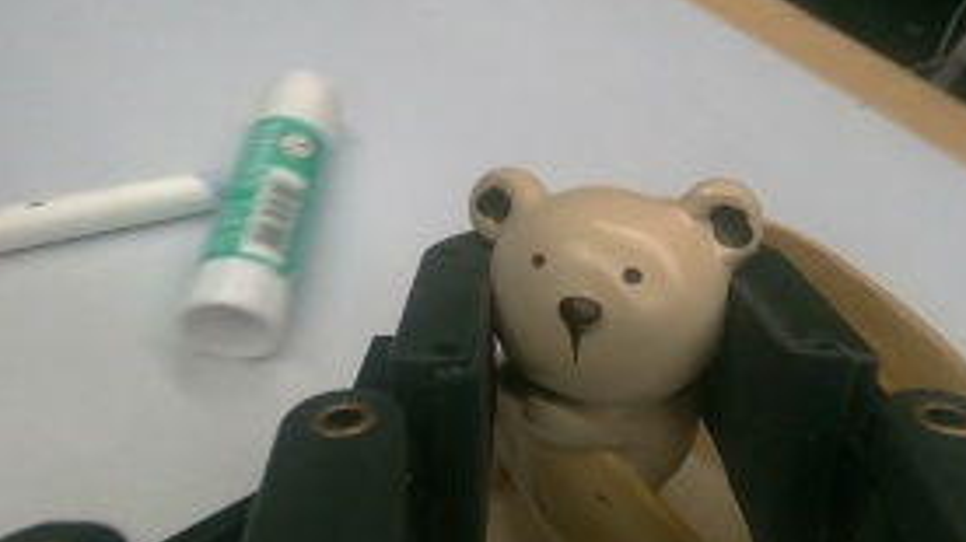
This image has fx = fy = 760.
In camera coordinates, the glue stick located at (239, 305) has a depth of 18.5cm.
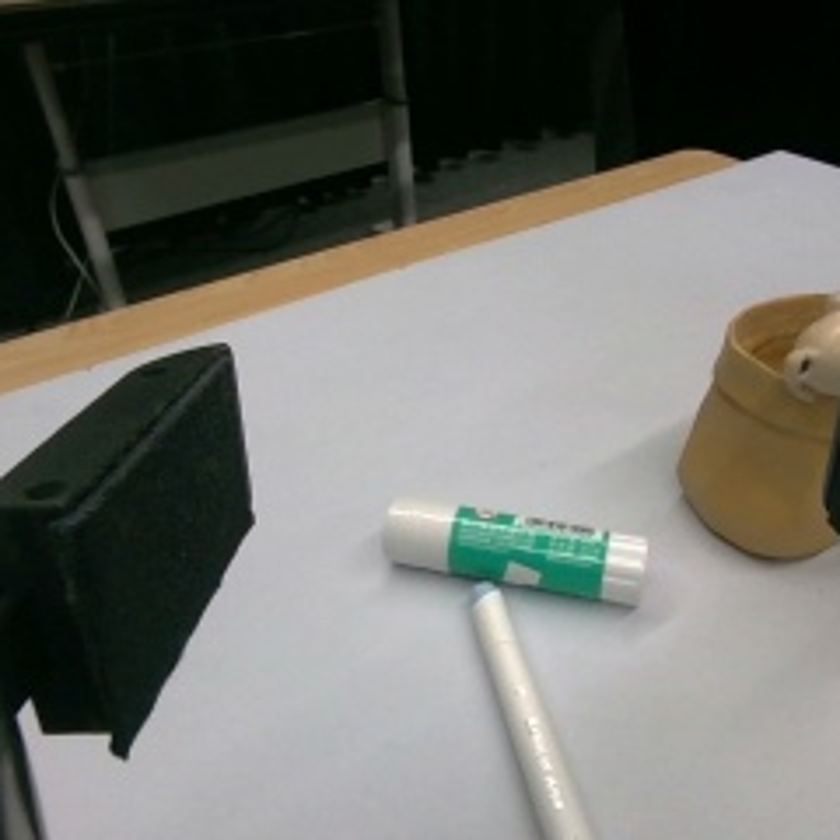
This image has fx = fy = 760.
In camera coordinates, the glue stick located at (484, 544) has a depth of 27.6cm.
